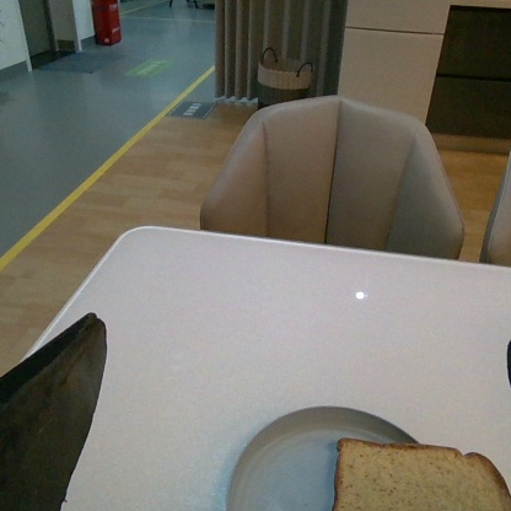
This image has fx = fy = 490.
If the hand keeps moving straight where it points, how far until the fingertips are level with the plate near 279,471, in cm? 20.2 centimetres
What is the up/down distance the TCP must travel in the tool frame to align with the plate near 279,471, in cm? Down: 34.6 centimetres
